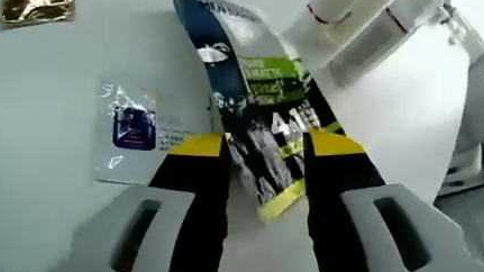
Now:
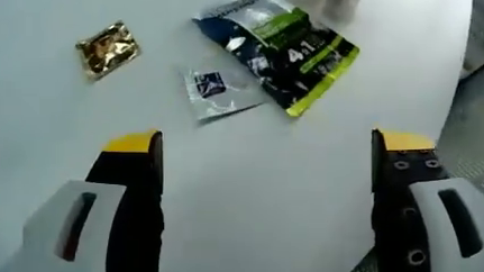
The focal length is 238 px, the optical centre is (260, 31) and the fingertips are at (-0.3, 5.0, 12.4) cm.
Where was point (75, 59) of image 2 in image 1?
out of view
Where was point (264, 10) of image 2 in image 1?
[260, 36]
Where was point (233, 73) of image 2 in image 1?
[180, 115]
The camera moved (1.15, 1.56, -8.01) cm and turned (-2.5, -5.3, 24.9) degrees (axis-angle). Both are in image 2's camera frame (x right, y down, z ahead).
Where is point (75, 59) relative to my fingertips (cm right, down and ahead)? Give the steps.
Match in image 1: out of view, so can't triangulate
Depth ≈ 19.1 cm
Right of the camera ≈ -19.2 cm
Down from the camera ≈ 2.8 cm
From the fingertips = (right, down, depth) - fingertips = (-19.2, 2.8, 19.1) - (-0.3, 5.0, 12.4) = (-18.9, -2.2, 6.7) cm
Would closing now pinch that exact spot? no
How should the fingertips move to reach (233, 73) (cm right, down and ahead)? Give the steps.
Match in image 1: (180, 115)
Lens distortion: too large to triangulate
Depth ≈ 21.0 cm
Right of the camera = (x - centre x) · depth / focal length = (233 - 260) · 21.0 / 238 = -2.4 cm
Down from the camera = (y - centre y) · depth / focal length = (73 - 31) · 21.0 / 238 = 3.7 cm
From the fingertips = (right, down, depth) - fingertips = (-2.4, 3.7, 21.0) - (-0.3, 5.0, 12.4) = (-2.1, -1.3, 8.6) cm
Would closing now pinch that exact spot? no
